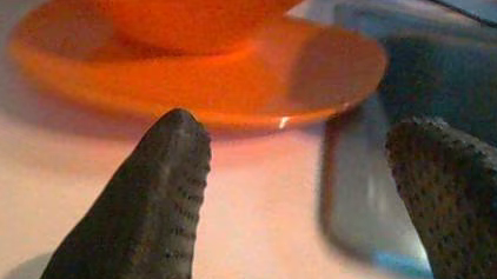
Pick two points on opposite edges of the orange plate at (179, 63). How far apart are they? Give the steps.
Physical size ≈ 21.2 cm
Edges: (11, 44), (376, 86)
Size in pixels = √((376 - 11)² + (86 - 44)²) = 367 px
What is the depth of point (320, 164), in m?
0.230
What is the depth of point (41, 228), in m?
0.164
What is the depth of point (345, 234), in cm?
18.5
